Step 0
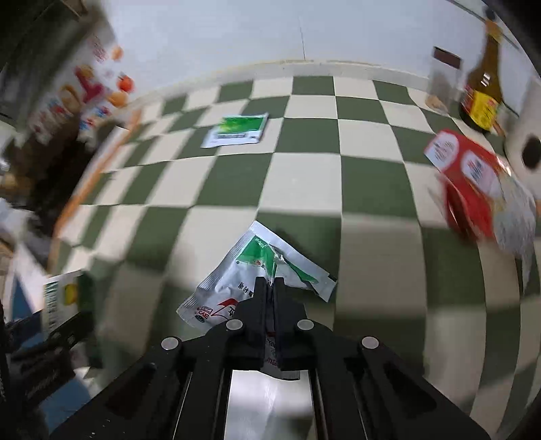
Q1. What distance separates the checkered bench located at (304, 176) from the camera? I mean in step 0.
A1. 0.219 m

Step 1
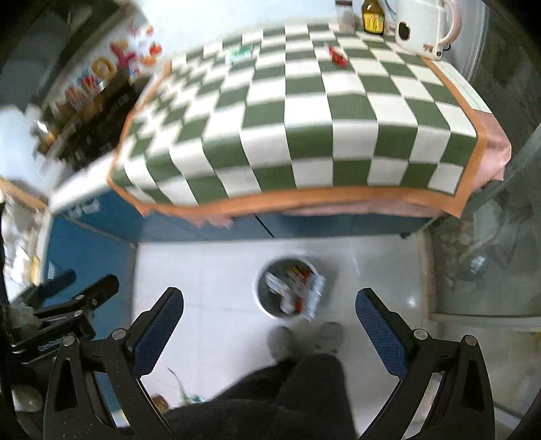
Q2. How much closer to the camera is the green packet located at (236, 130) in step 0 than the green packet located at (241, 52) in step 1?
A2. 0.199 m

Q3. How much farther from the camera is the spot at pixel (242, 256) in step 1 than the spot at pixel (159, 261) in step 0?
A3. 0.917 m

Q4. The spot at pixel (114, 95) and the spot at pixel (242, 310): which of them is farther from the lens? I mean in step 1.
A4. the spot at pixel (242, 310)

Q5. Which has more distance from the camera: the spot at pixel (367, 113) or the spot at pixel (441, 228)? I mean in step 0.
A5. the spot at pixel (367, 113)

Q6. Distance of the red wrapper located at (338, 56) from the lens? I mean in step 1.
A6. 0.348 m

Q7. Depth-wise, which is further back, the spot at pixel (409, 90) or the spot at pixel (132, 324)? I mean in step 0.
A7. the spot at pixel (409, 90)

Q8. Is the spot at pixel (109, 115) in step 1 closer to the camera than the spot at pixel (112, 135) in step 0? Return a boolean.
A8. false

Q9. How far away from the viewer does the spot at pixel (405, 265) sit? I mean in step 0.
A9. 0.150 m

